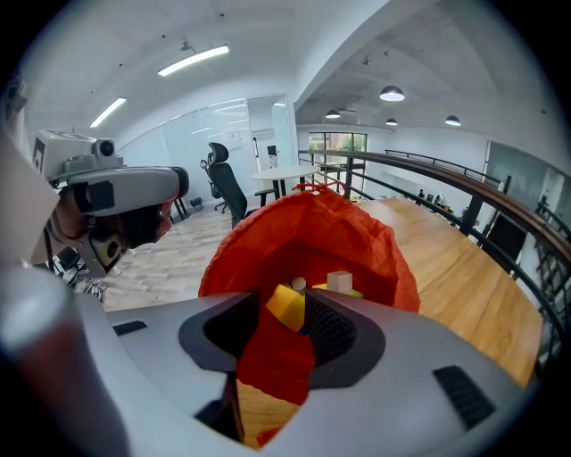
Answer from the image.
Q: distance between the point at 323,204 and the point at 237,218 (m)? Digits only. 1.07
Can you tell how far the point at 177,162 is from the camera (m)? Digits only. 2.87
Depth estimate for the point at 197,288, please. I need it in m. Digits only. 1.19
